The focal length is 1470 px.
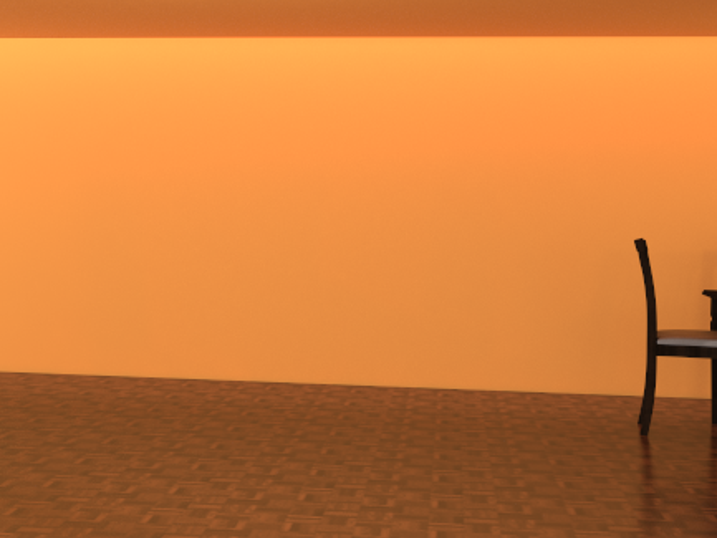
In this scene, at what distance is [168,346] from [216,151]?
3.41ft

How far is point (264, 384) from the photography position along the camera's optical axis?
7.41m

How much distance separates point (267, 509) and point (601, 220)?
3334 millimetres

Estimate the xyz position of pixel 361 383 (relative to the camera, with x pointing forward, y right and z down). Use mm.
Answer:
(7501, 11, 575)

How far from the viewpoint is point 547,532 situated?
4398 mm

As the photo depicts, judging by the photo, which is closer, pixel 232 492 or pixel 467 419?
pixel 232 492

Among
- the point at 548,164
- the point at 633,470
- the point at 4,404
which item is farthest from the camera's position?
the point at 548,164

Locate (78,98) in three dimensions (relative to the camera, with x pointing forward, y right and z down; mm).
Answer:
(7513, -1452, -886)

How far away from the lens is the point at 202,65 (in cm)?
746

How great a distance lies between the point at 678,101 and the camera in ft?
24.1

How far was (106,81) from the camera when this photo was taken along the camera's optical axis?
7.50 metres

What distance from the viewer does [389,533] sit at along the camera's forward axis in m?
4.30

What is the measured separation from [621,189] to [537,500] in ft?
9.40

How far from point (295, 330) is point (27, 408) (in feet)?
5.29

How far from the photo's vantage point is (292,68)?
7439mm

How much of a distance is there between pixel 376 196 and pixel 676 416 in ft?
5.88

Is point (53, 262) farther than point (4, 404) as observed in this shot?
Yes

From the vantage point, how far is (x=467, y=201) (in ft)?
24.3

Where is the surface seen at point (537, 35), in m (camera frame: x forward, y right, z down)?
(6.88, 0.82, -1.08)

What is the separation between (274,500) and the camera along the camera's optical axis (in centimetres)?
468

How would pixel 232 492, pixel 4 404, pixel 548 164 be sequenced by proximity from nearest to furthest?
pixel 232 492 < pixel 4 404 < pixel 548 164

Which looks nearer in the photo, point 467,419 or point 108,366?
point 467,419

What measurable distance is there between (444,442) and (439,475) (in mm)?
687
